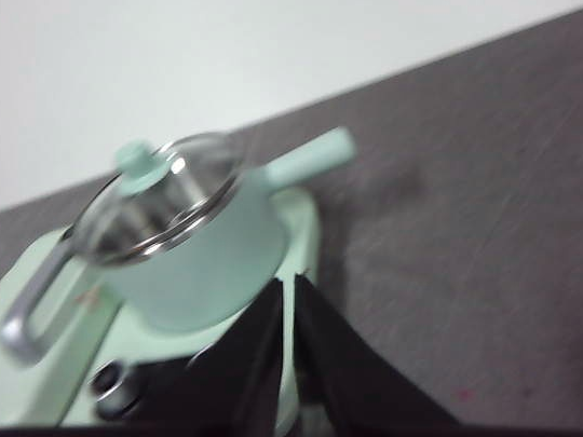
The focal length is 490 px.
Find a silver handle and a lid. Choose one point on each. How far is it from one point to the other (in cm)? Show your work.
Silver handle: at (26, 347), depth ≈ 37.7 cm
Lid: at (173, 188), depth ≈ 40.6 cm
Gap across the image ≈ 16.2 cm
Depth gap = 40.6 - 37.7 = 2.9 cm
Total distance = sqrt(gap across the image^2 + depth gap^2) = sqrt(16.2^2 + 2.9^2) = 16.5 cm
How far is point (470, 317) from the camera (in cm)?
35.5
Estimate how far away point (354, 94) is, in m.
0.748
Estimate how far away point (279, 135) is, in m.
0.744
